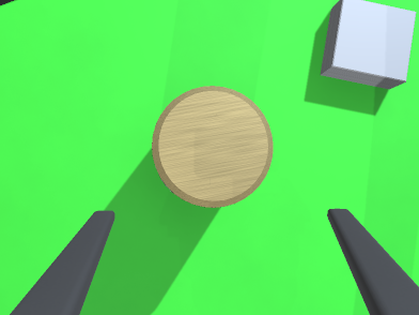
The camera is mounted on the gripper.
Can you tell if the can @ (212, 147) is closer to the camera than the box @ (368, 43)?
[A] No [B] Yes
[B]
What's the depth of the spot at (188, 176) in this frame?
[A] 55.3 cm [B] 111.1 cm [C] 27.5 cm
[C]
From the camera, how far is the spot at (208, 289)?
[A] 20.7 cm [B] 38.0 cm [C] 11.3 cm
[B]
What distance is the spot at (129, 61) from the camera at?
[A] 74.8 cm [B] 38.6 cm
[B]
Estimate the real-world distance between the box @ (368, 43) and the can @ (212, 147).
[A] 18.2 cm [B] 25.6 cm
[A]
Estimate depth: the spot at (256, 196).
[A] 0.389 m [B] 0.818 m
[A]
